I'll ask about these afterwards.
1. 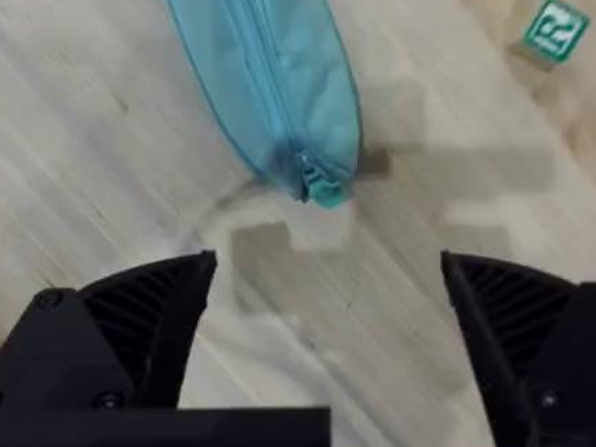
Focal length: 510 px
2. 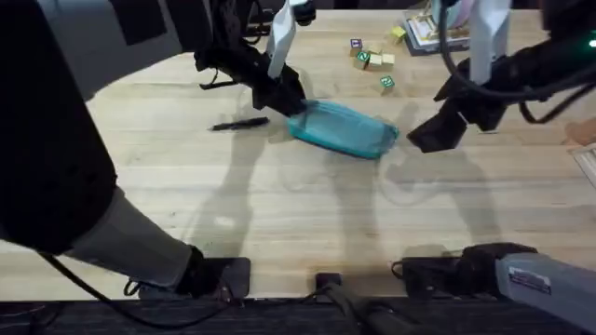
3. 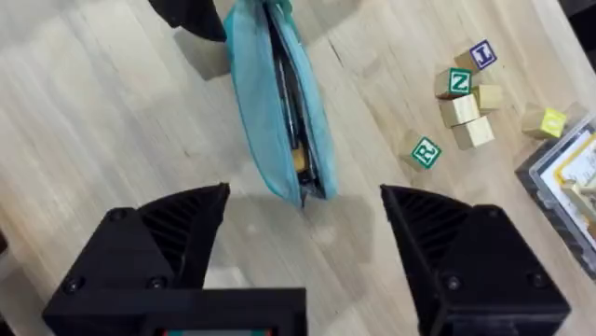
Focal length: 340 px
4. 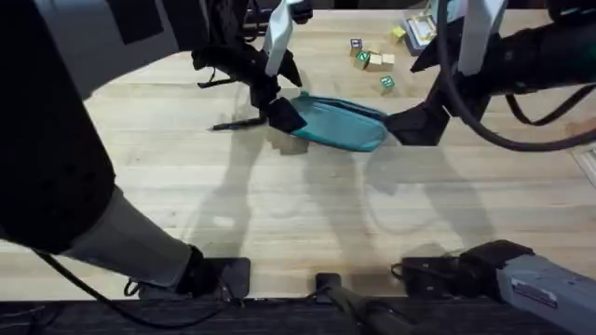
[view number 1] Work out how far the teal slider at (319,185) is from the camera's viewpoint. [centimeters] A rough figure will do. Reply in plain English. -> The teal slider at (319,185) lies at roughly 27 cm from the camera.
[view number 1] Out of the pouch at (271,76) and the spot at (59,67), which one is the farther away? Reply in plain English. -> Given the pouch at (271,76) and the spot at (59,67), the farther one from the lens is the spot at (59,67).
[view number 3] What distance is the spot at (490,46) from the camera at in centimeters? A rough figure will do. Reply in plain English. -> As far as I can tell, the spot at (490,46) is 41 cm from the camera.
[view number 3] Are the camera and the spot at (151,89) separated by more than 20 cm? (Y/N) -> Y
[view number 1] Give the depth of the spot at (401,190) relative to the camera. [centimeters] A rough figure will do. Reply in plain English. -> Measured from the camera, the spot at (401,190) is 34 cm away.
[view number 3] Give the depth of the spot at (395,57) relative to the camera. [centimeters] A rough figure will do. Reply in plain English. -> The spot at (395,57) sits 42 cm from the camera.
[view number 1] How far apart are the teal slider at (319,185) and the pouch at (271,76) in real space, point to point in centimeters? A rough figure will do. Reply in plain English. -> The segment joining the teal slider at (319,185) and the pouch at (271,76) has a length of 6 cm.
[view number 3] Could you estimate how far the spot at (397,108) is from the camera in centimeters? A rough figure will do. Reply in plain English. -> The spot at (397,108) sits 42 cm from the camera.
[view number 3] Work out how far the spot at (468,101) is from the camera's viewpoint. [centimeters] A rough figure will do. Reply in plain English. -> Looking through the camera, the spot at (468,101) is about 40 cm away.
